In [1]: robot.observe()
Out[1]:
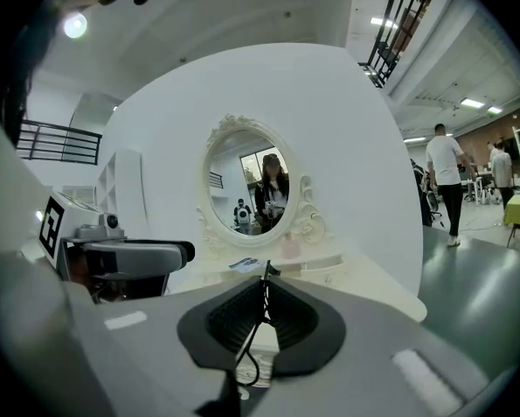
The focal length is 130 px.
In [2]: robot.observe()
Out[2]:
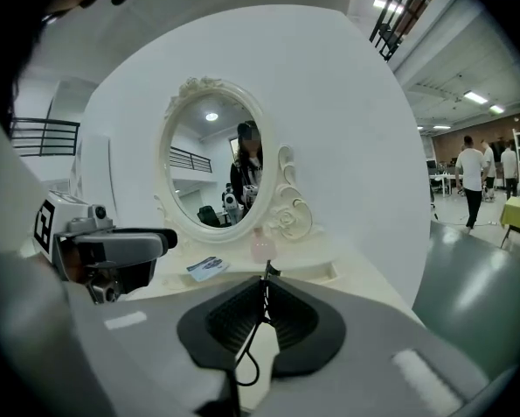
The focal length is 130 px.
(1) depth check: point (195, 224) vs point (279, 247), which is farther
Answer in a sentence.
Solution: Of point (195, 224) and point (279, 247), the more distant from the viewpoint is point (195, 224).
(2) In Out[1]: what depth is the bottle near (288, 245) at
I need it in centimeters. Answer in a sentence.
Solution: The bottle near (288, 245) lies at roughly 51.3 cm from the camera.
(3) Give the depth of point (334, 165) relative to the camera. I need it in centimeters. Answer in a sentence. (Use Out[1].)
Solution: The range from the camera to point (334, 165) is 52.6 cm.
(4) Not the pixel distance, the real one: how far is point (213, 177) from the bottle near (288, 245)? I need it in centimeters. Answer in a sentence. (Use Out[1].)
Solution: Between point (213, 177) and the bottle near (288, 245), the distance is 54.4 cm.
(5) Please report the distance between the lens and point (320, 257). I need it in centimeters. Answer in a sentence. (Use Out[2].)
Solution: From the lens, point (320, 257) is about 31.6 cm away.
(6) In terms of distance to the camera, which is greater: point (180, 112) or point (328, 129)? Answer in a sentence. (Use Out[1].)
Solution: Of point (180, 112) and point (328, 129), the one with the larger depth is point (180, 112).
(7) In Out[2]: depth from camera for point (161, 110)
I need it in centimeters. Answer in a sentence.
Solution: Point (161, 110) is at a depth of 46.1 cm.
